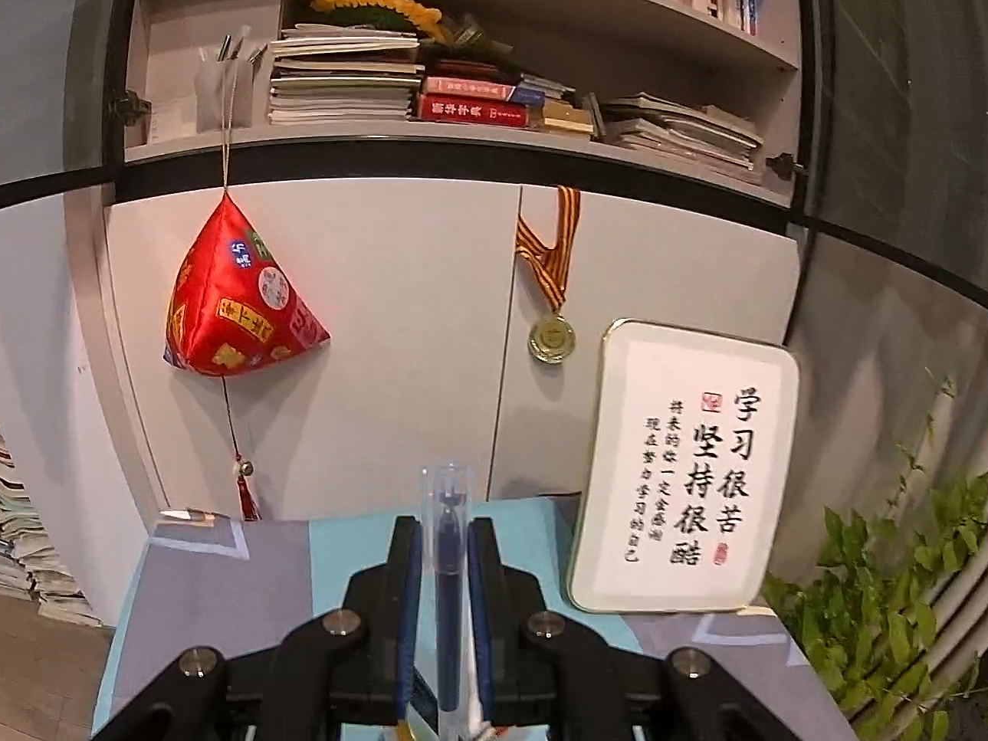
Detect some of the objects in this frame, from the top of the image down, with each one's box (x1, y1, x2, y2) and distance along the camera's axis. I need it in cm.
stack of papers: [269, 24, 424, 124]; 44.7 cm
white pen holder: [194, 55, 254, 133]; 40.5 cm
red book: [417, 93, 529, 128]; 46.2 cm
stack of papers: [601, 93, 763, 183]; 61.4 cm
white cabinet: [106, 179, 798, 518]; 55.0 cm
red fabric sachet: [166, 192, 330, 377]; 39.7 cm
gold medal: [528, 313, 576, 364]; 60.5 cm
white framed calligraphy sign: [564, 320, 799, 612]; 34.4 cm

